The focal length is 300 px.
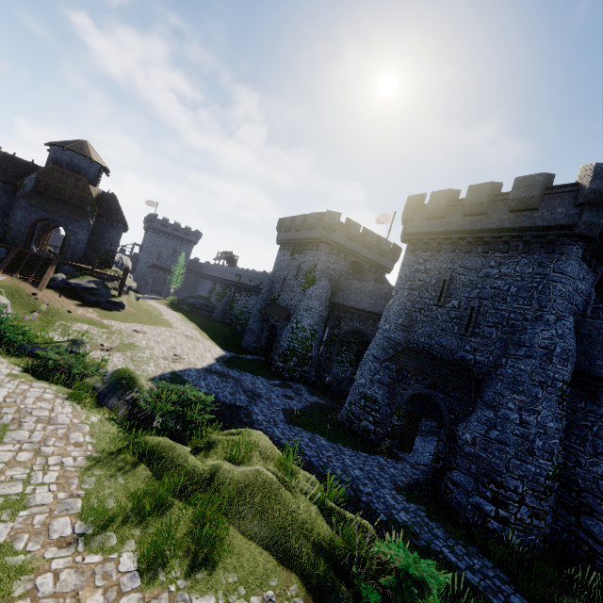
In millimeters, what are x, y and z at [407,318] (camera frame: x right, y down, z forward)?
(7213, 1186, 20516)

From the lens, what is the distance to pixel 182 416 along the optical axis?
9.81 m

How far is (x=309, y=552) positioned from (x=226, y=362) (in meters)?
23.0

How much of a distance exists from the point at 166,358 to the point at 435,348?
18.7 metres

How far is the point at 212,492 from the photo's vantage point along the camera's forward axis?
6559 millimetres

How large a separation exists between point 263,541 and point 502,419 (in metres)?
13.0

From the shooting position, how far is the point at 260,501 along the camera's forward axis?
21.5 feet

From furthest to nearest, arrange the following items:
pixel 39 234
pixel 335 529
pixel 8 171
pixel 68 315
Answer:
pixel 39 234, pixel 8 171, pixel 68 315, pixel 335 529

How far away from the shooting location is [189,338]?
31.6m

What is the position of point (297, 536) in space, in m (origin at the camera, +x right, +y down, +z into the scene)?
(-0.08, 4.68, 6.01)

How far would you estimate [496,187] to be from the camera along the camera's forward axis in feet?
57.3

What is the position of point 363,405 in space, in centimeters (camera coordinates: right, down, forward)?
(418, 705, 2041)

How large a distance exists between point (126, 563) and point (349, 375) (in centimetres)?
2851

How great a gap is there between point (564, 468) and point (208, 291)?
64.0 m

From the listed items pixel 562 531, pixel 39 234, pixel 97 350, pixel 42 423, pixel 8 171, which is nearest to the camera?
pixel 42 423

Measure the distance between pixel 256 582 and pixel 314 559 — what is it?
3.93 ft

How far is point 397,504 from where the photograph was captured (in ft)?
42.8

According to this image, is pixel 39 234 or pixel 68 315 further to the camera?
pixel 39 234

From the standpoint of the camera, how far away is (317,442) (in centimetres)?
1673

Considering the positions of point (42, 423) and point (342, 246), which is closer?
point (42, 423)

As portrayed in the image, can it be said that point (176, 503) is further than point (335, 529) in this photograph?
No

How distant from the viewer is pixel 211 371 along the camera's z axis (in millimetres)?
22859

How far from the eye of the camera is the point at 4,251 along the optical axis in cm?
2698
